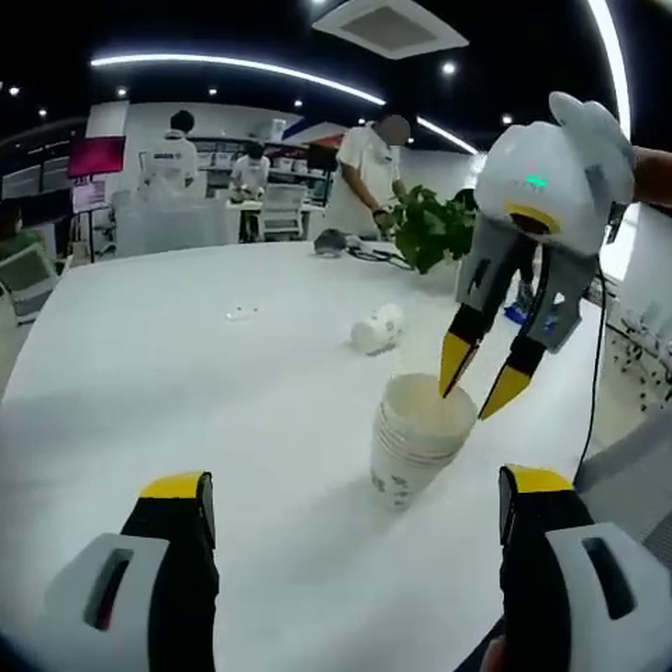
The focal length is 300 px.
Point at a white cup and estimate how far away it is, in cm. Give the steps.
Position in the image: (380, 332)
Edge pixels: (352, 344), (403, 318)
Span in pixels = √((403 − 352)² + (344 − 318)²) = 57 px
Actual span ≈ 9.7 cm
Distance = focal length × actual span / span in pixels = 300 × 9.7 / 57 = 51.1 cm
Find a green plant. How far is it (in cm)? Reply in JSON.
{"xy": [433, 230], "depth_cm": 74.9}
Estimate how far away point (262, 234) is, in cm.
280.5
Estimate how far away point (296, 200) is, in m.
2.905
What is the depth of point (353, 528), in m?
0.223
